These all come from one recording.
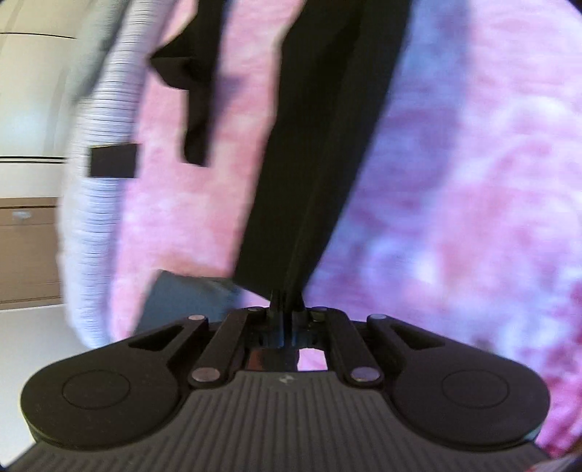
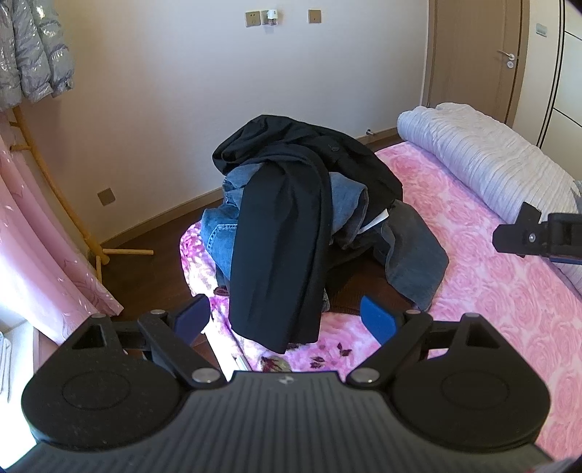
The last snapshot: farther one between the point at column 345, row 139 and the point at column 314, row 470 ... point at column 345, row 139
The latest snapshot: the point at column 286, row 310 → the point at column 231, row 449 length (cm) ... 35.0
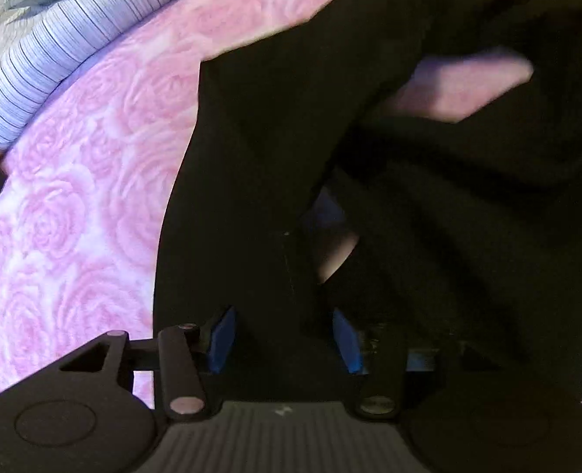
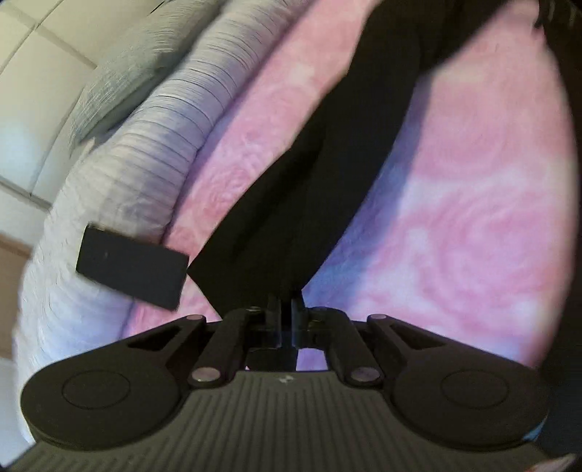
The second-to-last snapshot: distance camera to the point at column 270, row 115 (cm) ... 21.2
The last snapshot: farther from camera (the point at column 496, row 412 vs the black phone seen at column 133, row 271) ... black phone seen at column 133, row 271
